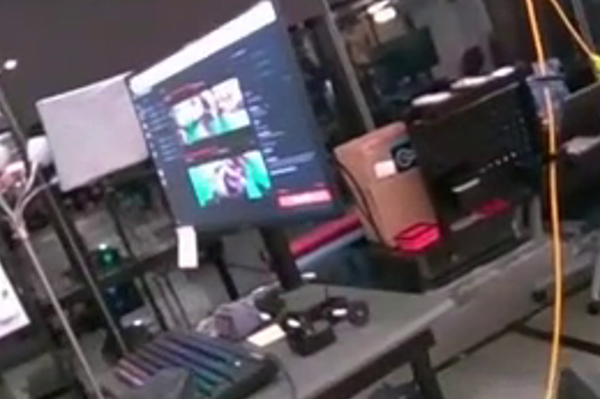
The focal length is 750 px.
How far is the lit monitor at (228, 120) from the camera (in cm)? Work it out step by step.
Real span: about 31.7 cm
Edge pixels: (200, 36), (264, 224)
Span in pixels = sqrt((264 - 200)^2 + (224 - 36)^2) = 199 px
Distance = focal length * real span / span in pixels = 750 * 31.7 / 199 = 119.5 cm
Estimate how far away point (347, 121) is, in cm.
390.3
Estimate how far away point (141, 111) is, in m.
1.466
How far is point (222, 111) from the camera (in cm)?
122.3
